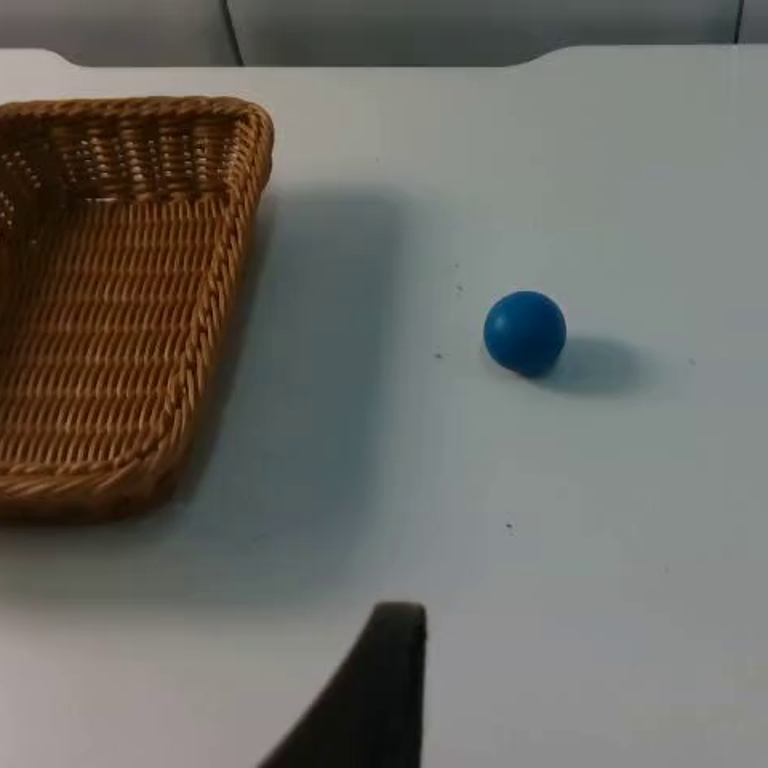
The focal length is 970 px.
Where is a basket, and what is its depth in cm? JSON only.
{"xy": [50, 490], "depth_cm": 44.7}
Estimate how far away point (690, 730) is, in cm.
40.0
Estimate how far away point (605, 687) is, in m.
0.414
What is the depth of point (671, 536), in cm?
46.1
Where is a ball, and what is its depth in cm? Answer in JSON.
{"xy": [524, 332], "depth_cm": 50.5}
